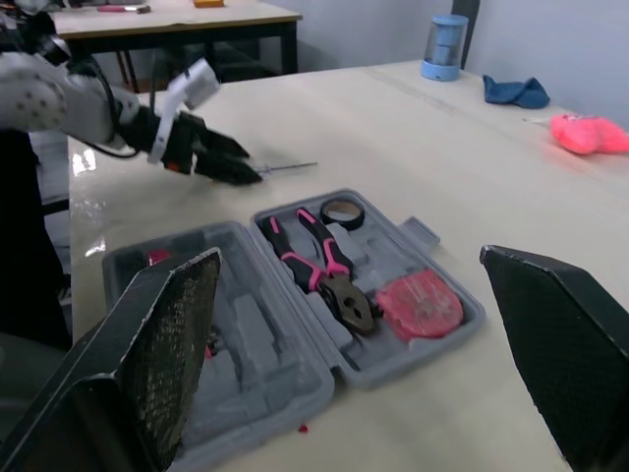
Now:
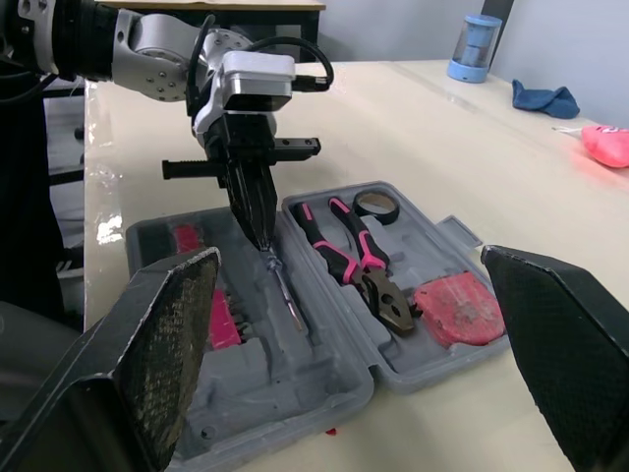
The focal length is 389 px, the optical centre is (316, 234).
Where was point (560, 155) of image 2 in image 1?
[529, 146]
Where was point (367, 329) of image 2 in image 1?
[330, 333]
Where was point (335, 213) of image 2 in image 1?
[303, 224]
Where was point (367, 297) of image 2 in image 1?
[330, 302]
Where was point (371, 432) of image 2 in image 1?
[333, 428]
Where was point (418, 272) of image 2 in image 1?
[380, 274]
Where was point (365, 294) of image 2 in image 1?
[328, 300]
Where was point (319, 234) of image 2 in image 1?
[288, 245]
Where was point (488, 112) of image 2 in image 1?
[460, 109]
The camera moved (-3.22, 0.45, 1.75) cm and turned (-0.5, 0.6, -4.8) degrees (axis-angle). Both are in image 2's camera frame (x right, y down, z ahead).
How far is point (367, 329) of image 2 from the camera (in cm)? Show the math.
Same point in image 1: (330, 333)
Lens distortion: small
Without the rotation = (330, 333) rotated by (0.5, -0.6, 4.8) degrees = (318, 330)
Disparity in x = 318 - 367 = -49 px
Pixels from centre = 318 - 316 = 2 px
Depth = (focal length * move right - pixels from centre * move ahead) / disparity = (389 * (-3.22) - 2 * 1.75) / (-49) = (-1252.58 - 3.5) / (-49) = -1256.08 / (-49) = 25.6 cm
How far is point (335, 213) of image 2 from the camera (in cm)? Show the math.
Same point in image 1: (303, 224)
Lens distortion: small
Without the rotation = (303, 224) rotated by (0.5, -0.6, 4.8) degrees = (300, 219)
Disparity in x = 300 - 335 = -35 px
Pixels from centre = 300 - 316 = -16 px
Depth = (focal length * move right - pixels from centre * move ahead) / disparity = (389 * (-3.22) - (-16) * 1.75) / (-35) = (-1252.58 - (-28)) / (-35) = -1224.58 / (-35) = 35.0 cm
